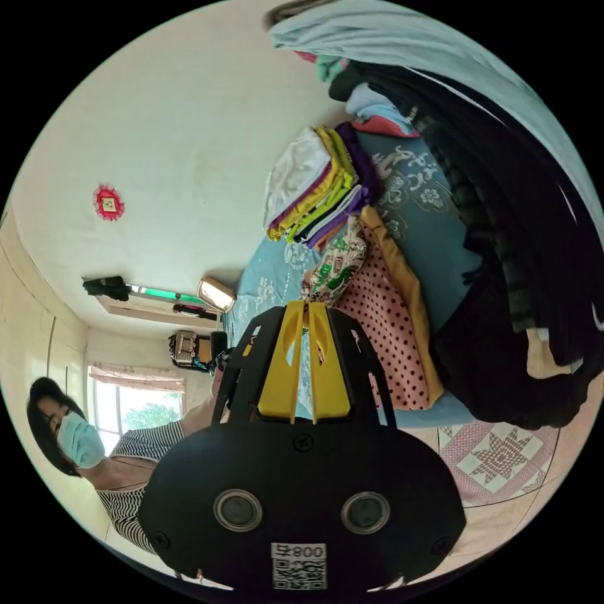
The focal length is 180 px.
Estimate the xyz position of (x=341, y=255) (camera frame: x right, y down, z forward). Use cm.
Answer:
(9.6, -13.2, 44.1)

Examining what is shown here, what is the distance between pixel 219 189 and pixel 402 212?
98.7 cm

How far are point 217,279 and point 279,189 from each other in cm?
140.2

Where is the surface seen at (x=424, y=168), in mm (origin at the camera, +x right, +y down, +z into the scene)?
(320, -364, 314)

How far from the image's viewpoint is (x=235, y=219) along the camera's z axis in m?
1.059

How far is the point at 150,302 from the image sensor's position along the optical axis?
1.786 m

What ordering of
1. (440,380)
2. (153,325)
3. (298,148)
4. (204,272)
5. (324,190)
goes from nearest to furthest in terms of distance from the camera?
1. (440,380)
2. (324,190)
3. (298,148)
4. (204,272)
5. (153,325)

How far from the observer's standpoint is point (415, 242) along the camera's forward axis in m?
0.346

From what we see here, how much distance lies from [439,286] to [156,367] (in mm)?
4769

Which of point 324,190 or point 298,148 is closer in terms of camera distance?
point 324,190

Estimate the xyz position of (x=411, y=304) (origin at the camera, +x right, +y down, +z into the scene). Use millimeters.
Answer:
(211, -2, 309)

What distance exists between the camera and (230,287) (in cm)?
180.8

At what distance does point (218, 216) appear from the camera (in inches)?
39.65

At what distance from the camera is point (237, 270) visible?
1581 mm

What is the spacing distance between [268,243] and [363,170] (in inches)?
33.48

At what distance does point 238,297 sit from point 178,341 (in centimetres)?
223.1

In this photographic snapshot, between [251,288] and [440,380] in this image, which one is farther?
[251,288]

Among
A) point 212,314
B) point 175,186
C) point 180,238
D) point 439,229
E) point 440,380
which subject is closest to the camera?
point 440,380

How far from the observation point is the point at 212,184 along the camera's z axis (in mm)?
786

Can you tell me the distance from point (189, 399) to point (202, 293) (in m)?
3.072

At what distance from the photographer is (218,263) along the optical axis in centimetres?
144.9

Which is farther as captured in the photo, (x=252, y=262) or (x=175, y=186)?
(x=252, y=262)

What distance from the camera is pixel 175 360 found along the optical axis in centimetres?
274.6
